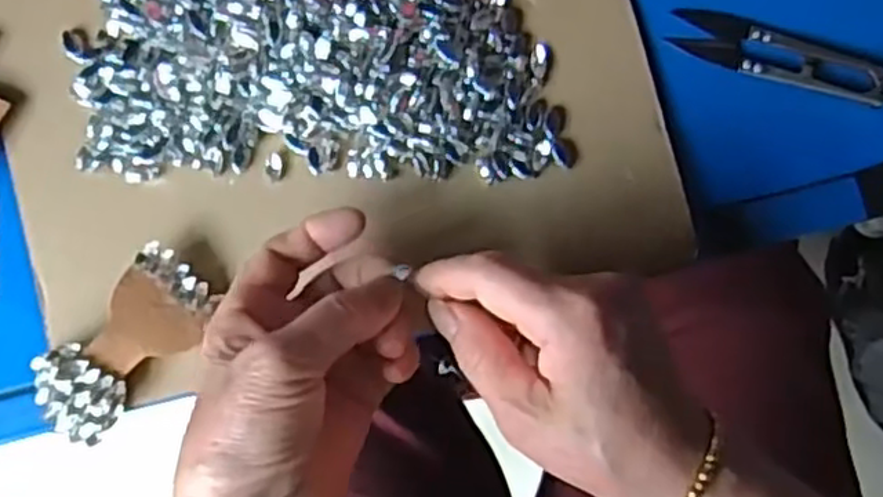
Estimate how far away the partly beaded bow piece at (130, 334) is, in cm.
37.3
